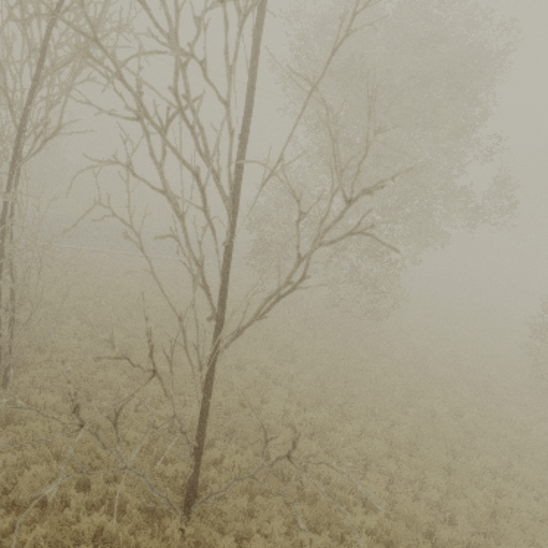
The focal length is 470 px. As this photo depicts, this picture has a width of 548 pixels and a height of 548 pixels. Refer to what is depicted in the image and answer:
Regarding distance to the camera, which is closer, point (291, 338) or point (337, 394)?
point (337, 394)

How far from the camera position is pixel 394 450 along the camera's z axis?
39.6 ft

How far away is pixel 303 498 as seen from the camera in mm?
10014

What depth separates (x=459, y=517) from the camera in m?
10.1

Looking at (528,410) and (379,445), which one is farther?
(528,410)

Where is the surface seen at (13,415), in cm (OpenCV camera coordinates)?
(-588, 325, 1056)

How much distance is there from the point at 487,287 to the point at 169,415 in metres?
35.0

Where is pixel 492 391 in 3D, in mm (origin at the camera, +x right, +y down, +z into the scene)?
(8856, 4787, 18219)

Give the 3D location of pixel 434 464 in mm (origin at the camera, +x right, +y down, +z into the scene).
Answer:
(4153, 4956, 11491)

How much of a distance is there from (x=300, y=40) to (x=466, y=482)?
16.5 metres

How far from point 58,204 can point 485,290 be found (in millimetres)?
32708

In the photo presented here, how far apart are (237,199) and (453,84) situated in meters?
12.7

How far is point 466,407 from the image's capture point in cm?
1567

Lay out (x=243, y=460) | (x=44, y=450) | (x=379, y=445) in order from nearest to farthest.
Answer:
1. (x=44, y=450)
2. (x=243, y=460)
3. (x=379, y=445)

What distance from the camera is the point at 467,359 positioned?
20.6 metres

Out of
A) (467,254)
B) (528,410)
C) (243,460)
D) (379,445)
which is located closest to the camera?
(243,460)

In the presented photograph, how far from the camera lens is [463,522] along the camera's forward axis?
9.71 meters

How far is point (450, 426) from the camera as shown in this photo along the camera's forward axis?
45.2 feet

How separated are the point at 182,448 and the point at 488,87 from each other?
18239mm

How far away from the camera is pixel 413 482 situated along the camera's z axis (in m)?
11.0

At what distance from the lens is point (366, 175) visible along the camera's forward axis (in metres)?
17.6

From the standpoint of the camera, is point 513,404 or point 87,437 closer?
point 87,437
